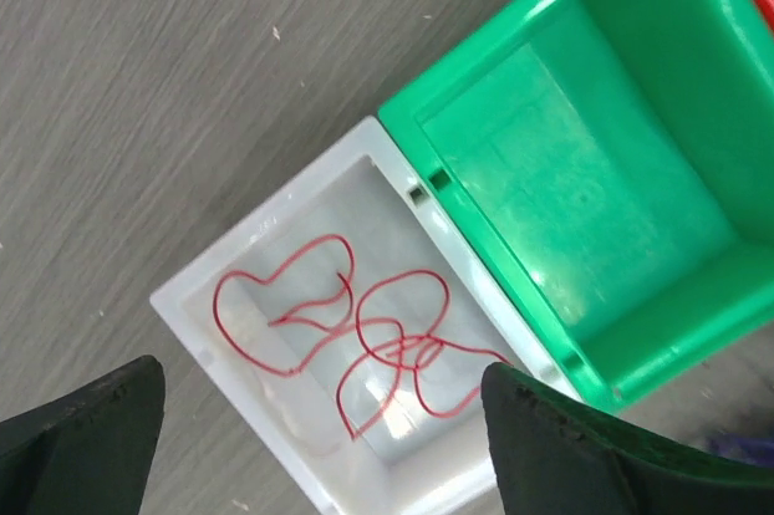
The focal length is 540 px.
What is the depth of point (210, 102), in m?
0.283
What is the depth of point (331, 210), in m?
0.286
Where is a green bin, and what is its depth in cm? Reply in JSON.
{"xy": [617, 137], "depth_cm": 26.1}
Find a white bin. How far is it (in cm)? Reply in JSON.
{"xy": [386, 459], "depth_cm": 31.4}
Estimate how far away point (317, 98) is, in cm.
27.7
